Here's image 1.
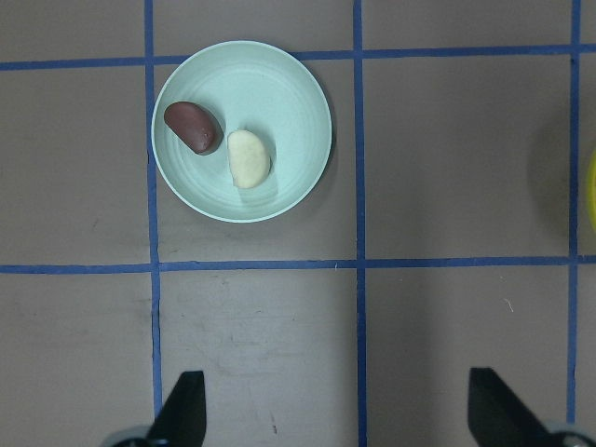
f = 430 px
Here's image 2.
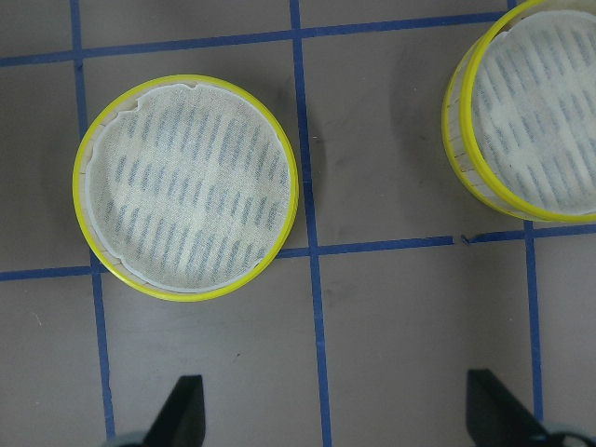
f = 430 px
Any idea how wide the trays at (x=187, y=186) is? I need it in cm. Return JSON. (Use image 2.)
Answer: {"answer_cm": 21.7}
